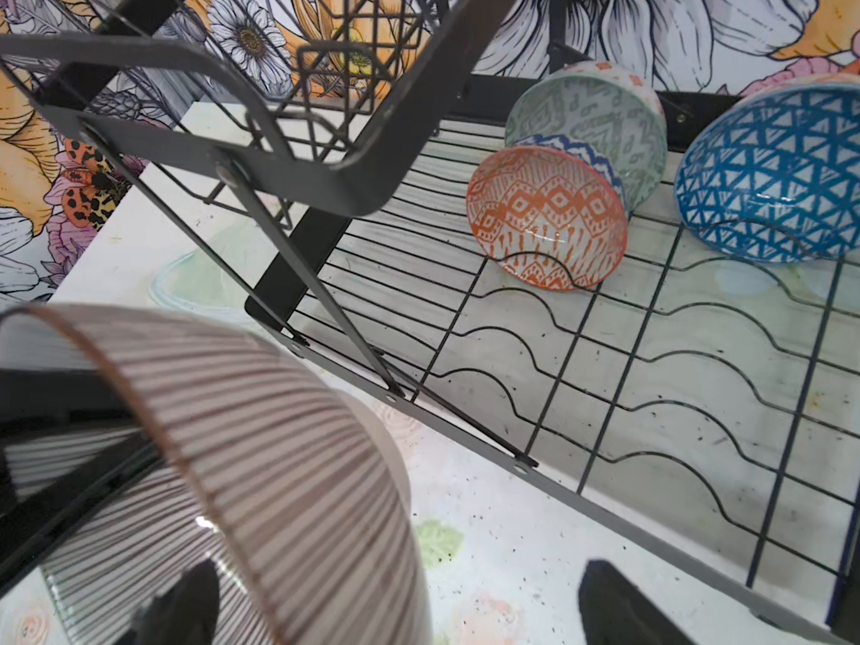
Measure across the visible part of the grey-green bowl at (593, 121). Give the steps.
True size ≈ 10.6 cm
Edges: (528, 88), (665, 161)
Apparent size = √((665 - 528)² + (161 - 88)²) = 155 px
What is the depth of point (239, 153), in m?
0.13
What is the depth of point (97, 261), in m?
0.57
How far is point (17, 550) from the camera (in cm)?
9.8
